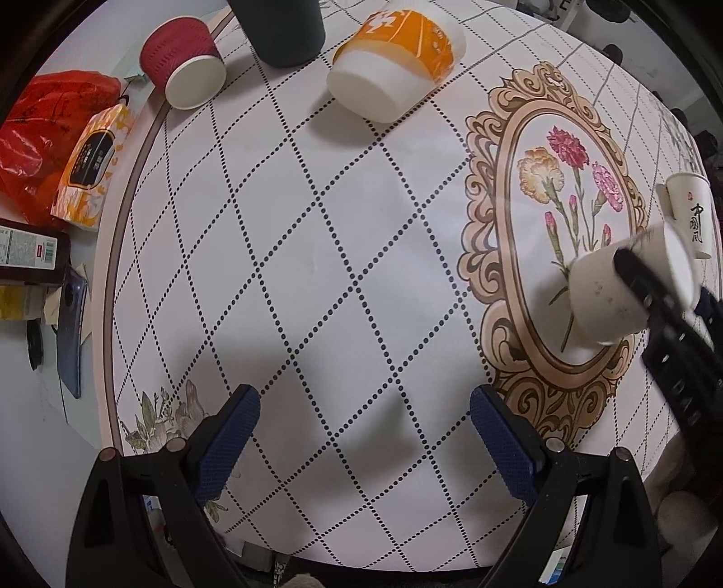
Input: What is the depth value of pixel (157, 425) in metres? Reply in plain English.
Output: Estimated at 0.230 metres.
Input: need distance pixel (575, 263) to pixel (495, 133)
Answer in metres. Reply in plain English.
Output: roughly 0.149 metres
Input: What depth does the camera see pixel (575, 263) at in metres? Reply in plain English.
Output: Estimated at 0.201 metres.
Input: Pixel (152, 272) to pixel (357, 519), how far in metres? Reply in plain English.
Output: About 0.335 metres, straight-line.
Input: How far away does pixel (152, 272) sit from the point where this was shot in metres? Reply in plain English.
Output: I'd say 0.231 metres.
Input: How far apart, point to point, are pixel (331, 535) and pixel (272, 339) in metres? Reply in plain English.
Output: That's roughly 0.223 metres.
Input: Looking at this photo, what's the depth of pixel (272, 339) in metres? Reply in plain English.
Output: Around 0.222 metres.
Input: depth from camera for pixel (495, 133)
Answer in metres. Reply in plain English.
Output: It's about 0.212 metres away.
